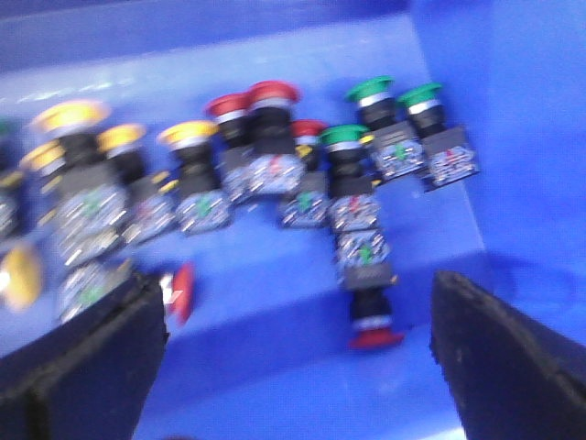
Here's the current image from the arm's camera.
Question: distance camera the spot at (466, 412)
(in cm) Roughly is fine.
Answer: Approximately 10 centimetres.

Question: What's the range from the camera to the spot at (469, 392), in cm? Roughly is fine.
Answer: I'd say 9 centimetres.

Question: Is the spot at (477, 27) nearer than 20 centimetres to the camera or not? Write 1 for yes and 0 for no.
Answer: 0

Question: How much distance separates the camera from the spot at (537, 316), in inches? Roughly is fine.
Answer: It's roughly 12 inches from the lens.

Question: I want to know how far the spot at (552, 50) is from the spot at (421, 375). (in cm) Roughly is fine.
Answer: Close to 19 centimetres.

